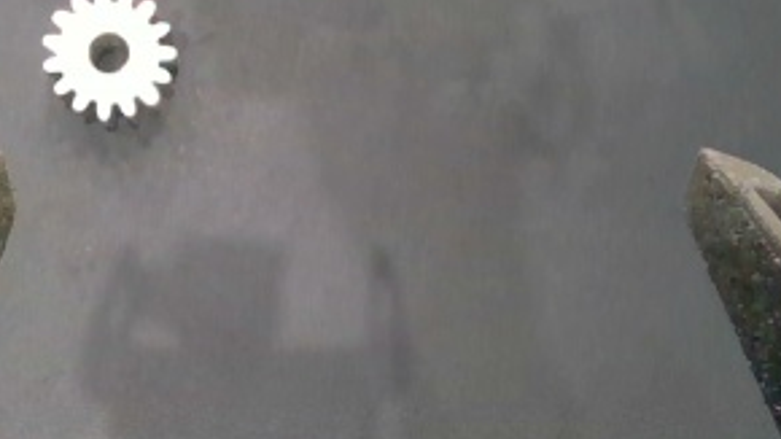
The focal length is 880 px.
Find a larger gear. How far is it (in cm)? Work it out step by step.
Position in the image: (109, 60)
Opposite edges: (54, 89), (162, 22)
Size in pixels = sqrt((162 - 54)**2 + (89 - 22)**2) = 127 px
True size ~ 4.8 cm
Depth = focal length * true size / size in pixels = 880 * 4.8 / 127 = 33.3 cm
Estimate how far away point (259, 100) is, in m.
0.364
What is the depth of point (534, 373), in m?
0.371
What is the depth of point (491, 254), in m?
0.370
